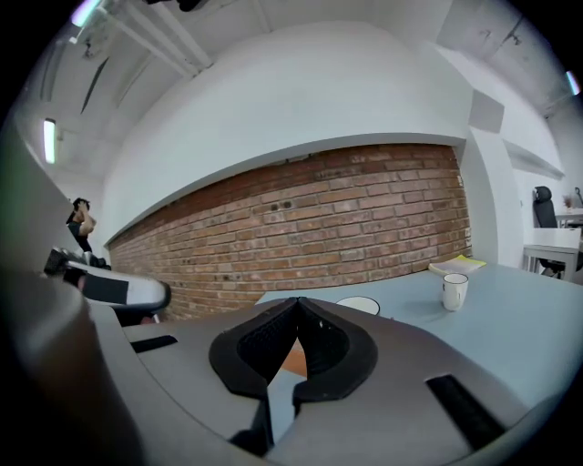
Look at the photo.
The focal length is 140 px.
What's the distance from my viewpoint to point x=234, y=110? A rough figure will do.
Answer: Somewhere near 59 centimetres.
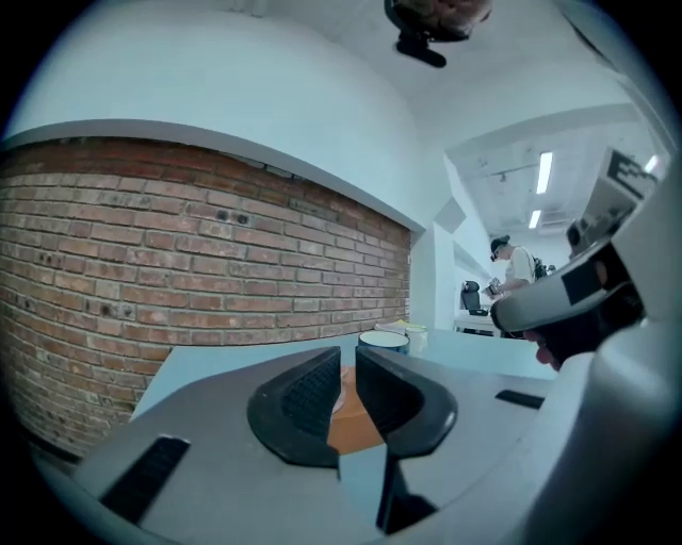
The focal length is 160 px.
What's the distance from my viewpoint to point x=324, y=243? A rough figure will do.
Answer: Somewhere near 69 centimetres.
